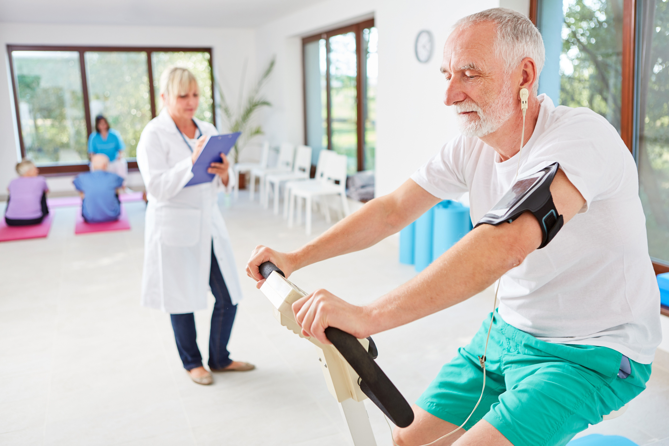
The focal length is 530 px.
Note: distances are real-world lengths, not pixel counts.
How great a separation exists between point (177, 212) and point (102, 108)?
273 inches

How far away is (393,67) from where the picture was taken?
4855 mm

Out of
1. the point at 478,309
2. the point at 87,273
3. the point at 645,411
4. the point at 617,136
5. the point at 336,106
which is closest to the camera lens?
the point at 617,136

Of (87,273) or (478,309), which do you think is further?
(87,273)

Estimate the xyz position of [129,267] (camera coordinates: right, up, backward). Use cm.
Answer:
(-174, -38, -450)

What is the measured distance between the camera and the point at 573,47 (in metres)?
3.30

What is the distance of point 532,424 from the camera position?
111 centimetres

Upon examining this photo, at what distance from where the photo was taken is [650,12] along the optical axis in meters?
2.81

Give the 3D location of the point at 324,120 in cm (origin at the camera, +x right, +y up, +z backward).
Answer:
(-14, 137, -710)

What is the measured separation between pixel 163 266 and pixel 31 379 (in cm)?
91

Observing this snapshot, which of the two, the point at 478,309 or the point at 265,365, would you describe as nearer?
the point at 265,365

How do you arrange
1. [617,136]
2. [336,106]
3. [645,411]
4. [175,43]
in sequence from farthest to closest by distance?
[175,43]
[336,106]
[645,411]
[617,136]

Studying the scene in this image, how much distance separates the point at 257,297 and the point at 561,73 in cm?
250

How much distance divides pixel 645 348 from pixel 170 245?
75.1 inches

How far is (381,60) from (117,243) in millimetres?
3151

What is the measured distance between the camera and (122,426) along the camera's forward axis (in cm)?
220

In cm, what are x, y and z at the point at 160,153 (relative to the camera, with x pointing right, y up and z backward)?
(-80, 32, -244)

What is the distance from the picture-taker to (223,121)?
8.98 m

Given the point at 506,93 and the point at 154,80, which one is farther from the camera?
the point at 154,80

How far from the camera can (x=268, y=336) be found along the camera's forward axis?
3.09 metres

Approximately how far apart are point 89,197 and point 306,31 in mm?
3344

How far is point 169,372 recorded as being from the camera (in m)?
2.67

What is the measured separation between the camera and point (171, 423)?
7.31 feet
